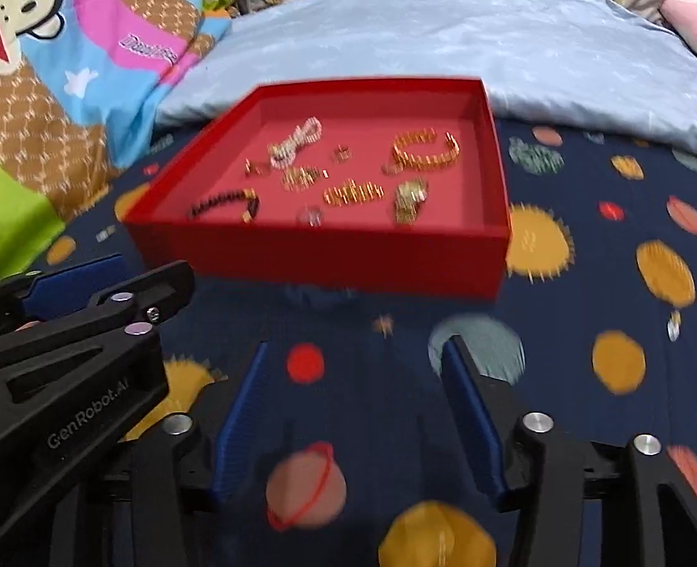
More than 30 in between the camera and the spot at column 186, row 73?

No.

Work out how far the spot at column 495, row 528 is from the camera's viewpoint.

0.130 m from the camera.

